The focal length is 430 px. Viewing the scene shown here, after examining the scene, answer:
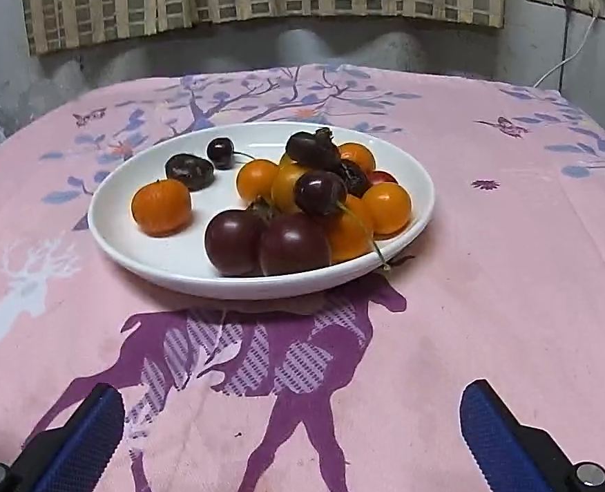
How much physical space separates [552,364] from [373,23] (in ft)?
3.508

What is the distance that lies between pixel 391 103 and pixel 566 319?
0.425m

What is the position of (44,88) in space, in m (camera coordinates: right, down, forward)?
(-0.861, -0.541, 1.172)

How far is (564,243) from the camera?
0.275m

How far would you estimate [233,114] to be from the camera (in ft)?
1.742

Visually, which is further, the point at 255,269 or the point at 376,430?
the point at 255,269

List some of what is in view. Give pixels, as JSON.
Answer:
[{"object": "white plate", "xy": [124, 249]}]

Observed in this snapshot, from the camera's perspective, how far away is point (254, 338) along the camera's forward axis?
0.733 feet

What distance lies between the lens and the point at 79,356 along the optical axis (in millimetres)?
215

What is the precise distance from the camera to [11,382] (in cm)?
19.5

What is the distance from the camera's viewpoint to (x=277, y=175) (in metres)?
0.284

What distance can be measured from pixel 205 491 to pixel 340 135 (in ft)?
1.085

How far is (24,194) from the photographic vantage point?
395 mm

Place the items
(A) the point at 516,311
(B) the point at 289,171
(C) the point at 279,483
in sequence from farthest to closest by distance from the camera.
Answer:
(B) the point at 289,171 > (A) the point at 516,311 > (C) the point at 279,483

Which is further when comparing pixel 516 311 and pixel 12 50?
pixel 12 50

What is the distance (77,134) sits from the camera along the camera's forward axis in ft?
1.761

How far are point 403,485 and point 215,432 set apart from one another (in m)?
0.087

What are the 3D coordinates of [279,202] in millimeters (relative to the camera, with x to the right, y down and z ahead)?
(-15, -29, 282)
